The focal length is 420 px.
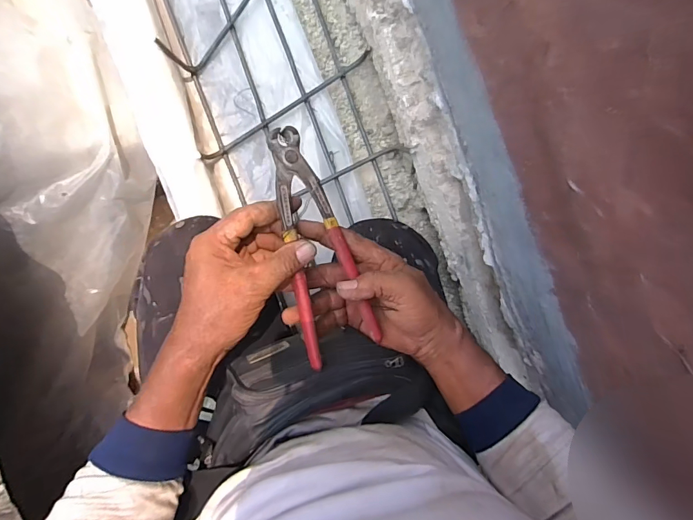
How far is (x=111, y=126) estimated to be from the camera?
699 mm

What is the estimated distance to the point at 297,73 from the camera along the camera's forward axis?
76.1 cm

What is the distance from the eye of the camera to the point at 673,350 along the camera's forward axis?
30.6 centimetres

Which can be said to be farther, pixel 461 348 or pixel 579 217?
pixel 461 348

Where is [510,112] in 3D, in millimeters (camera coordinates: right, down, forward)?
(160, -143, 406)

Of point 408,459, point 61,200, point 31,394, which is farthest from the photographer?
point 31,394

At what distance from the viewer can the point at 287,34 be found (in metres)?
0.759

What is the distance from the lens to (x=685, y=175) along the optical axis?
0.815 feet

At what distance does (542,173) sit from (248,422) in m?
0.360

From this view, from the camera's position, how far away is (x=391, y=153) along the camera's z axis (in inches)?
30.04

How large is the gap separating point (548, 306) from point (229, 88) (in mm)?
636

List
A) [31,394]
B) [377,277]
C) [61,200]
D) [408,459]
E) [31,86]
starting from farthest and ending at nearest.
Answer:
[31,394] → [61,200] → [31,86] → [377,277] → [408,459]

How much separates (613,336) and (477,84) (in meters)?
0.285

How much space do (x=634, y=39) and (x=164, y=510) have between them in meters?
0.482

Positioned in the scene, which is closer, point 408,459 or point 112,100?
point 408,459

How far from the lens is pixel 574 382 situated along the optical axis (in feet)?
1.522

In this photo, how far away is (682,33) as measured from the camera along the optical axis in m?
0.223

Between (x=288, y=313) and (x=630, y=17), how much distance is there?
33.2 cm

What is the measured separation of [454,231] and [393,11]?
0.333 metres

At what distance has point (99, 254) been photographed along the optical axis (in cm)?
73.6

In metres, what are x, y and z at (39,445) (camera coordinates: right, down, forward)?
(-0.563, 0.341, 0.773)

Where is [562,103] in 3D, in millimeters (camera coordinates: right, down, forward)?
(172, -125, 332)

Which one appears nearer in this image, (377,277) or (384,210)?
(377,277)
